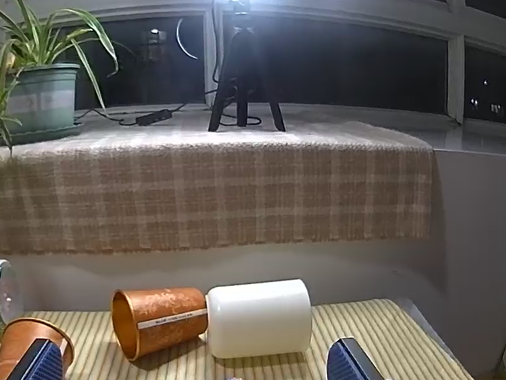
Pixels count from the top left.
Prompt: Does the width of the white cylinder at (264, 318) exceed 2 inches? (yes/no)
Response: Yes.

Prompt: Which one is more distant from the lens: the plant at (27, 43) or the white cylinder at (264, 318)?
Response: That would be the plant.

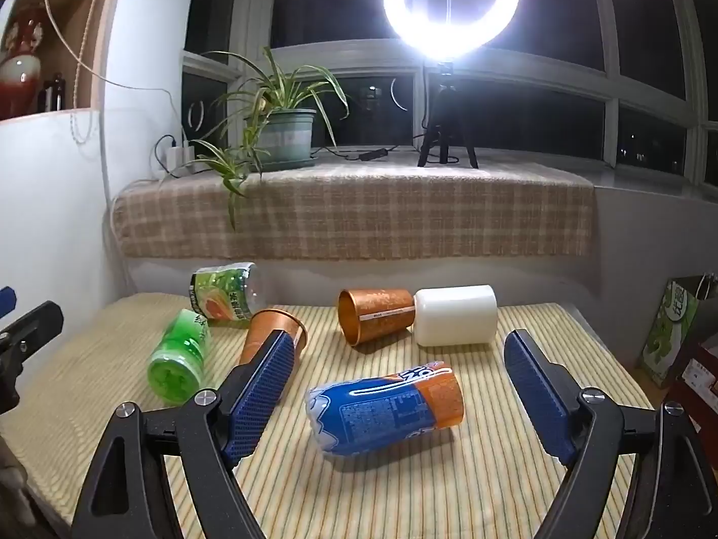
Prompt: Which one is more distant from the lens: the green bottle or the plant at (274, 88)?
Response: That would be the plant.

